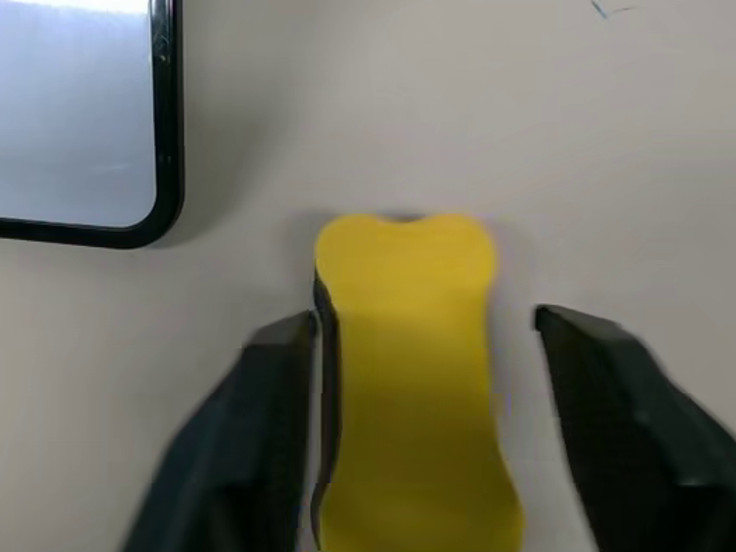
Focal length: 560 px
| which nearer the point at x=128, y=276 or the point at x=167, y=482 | the point at x=167, y=482 |
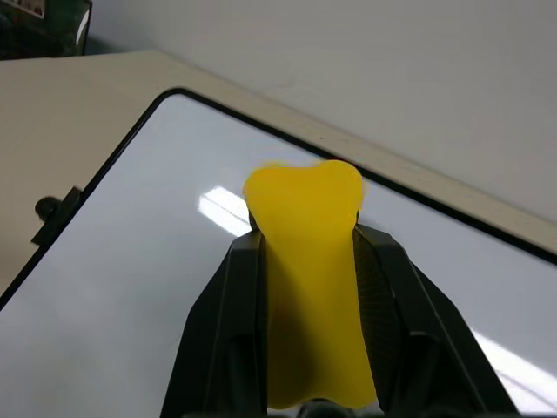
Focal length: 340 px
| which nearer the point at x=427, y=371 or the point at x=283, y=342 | the point at x=427, y=371 |
